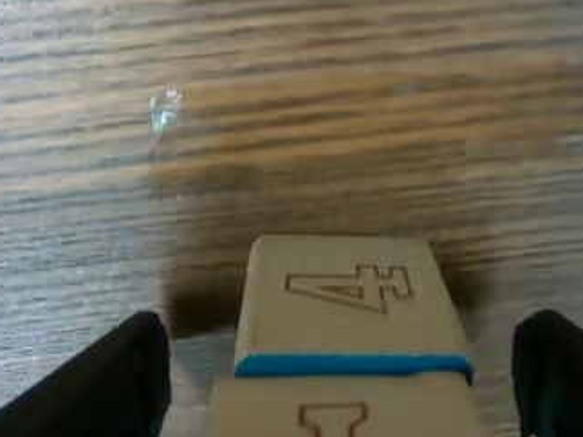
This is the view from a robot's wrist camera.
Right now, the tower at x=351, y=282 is 14 mm from the gripper tips.
